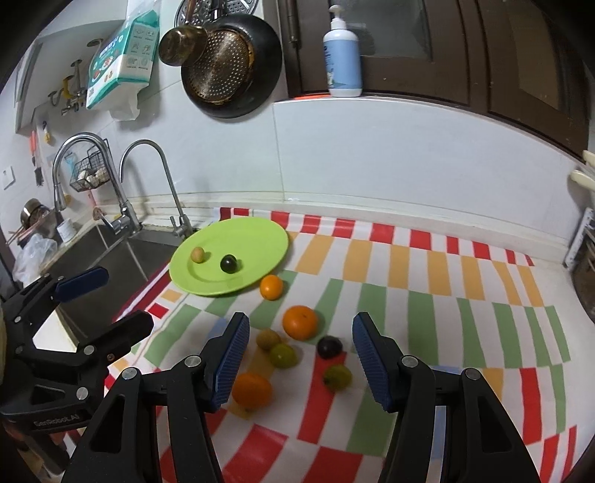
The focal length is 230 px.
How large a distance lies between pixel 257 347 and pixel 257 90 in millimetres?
396

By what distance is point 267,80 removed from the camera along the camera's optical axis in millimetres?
301

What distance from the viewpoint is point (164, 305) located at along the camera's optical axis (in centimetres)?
31.3

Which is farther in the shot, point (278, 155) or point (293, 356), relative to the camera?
point (278, 155)

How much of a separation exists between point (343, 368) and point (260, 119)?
420 mm

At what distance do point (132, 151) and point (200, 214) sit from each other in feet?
1.107

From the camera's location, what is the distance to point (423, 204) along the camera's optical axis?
0.375m

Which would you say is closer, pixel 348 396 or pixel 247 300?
pixel 348 396

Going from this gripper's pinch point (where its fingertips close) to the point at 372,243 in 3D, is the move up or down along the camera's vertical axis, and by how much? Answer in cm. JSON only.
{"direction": "up", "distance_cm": 5.9}

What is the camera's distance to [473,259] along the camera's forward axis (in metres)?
0.330

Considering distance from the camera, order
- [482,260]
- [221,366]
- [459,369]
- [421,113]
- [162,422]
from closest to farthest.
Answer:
[221,366] < [162,422] < [459,369] < [421,113] < [482,260]

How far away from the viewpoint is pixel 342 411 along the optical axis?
7.21 inches

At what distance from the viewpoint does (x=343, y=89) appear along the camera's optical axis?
0.305 metres

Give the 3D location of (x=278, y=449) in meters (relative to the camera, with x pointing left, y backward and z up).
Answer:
(0.021, -0.156, -0.180)

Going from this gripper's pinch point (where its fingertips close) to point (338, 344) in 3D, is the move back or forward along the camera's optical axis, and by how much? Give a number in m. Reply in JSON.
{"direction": "forward", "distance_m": 0.097}

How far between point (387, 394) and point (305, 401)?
16.7 centimetres

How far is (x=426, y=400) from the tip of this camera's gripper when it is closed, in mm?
86

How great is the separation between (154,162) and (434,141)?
0.677 m

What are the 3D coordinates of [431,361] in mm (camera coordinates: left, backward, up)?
(-148, -209, -120)

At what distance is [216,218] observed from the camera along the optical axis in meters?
0.518

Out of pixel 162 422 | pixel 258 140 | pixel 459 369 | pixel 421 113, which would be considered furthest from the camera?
pixel 258 140

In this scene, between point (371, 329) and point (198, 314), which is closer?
point (371, 329)

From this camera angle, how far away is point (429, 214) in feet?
1.237

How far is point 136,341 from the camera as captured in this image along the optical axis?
0.100m

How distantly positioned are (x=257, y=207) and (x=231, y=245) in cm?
11.2

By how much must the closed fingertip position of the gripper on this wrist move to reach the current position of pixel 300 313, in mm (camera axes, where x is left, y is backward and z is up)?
(2, -120, -28)

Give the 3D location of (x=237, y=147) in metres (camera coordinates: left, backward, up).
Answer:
(0.131, -0.424, 0.223)
